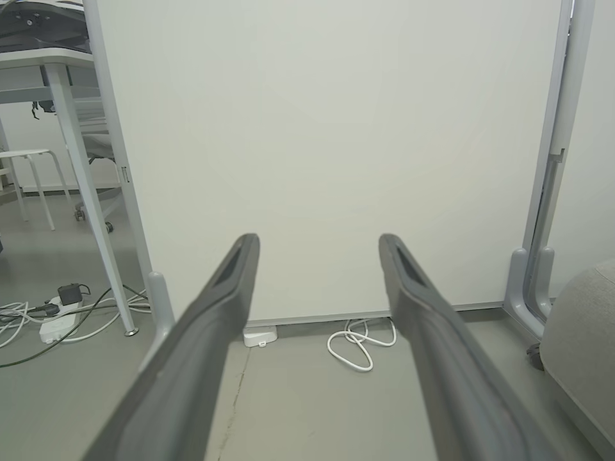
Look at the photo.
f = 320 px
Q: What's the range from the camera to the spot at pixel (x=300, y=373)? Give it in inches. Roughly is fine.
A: 31 in
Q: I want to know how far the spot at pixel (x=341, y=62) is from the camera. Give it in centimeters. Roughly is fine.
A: 64 cm
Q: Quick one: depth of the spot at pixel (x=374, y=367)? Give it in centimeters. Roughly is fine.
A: 78 cm
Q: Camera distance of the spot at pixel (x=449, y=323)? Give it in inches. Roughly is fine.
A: 3 in
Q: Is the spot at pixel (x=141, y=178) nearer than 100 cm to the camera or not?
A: yep
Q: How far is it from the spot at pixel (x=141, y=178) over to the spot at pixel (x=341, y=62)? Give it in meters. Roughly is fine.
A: 0.51 m
